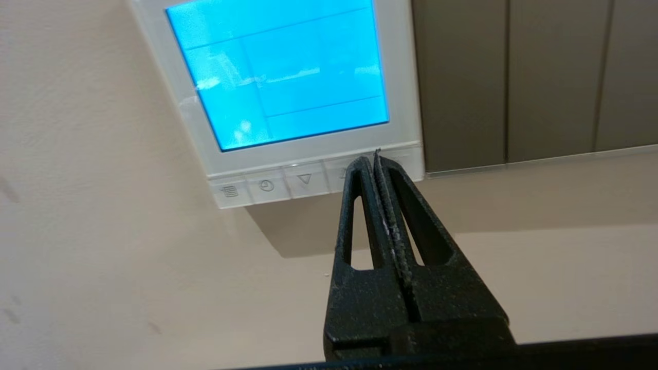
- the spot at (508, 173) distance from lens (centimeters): 14.5
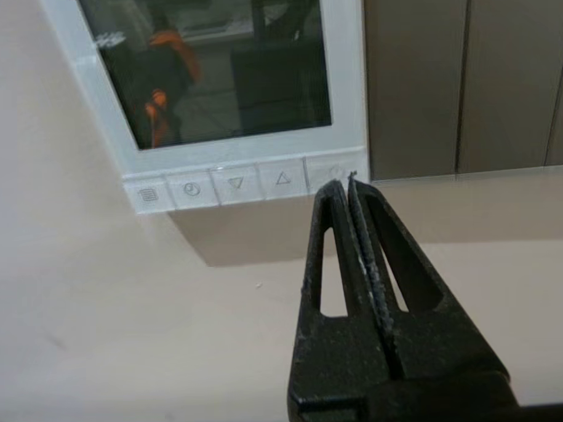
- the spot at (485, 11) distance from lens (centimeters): 10.9
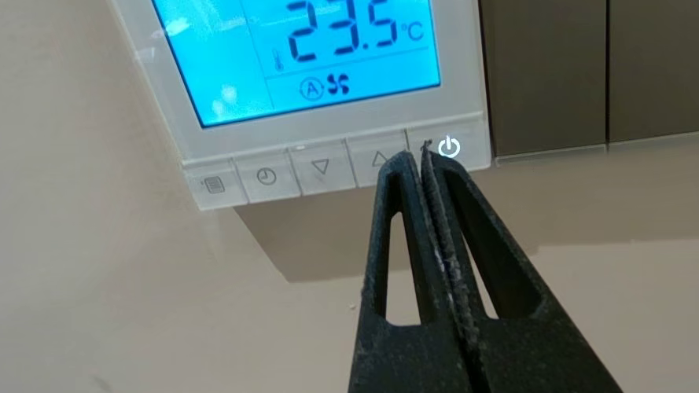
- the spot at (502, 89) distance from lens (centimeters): 13.0
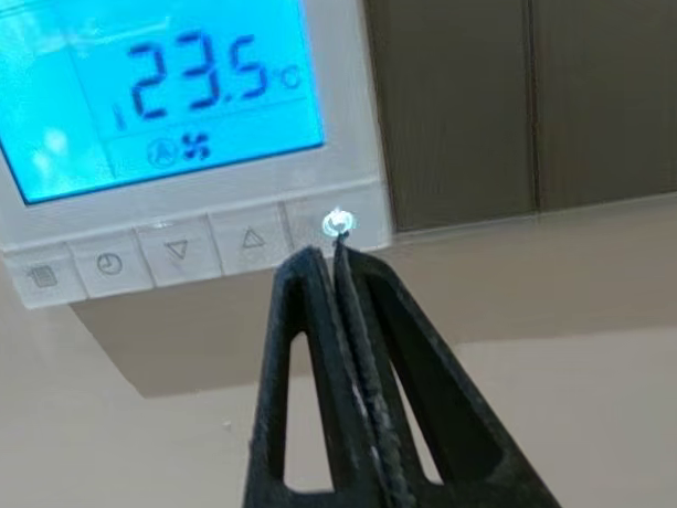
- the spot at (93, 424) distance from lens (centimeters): 20.5
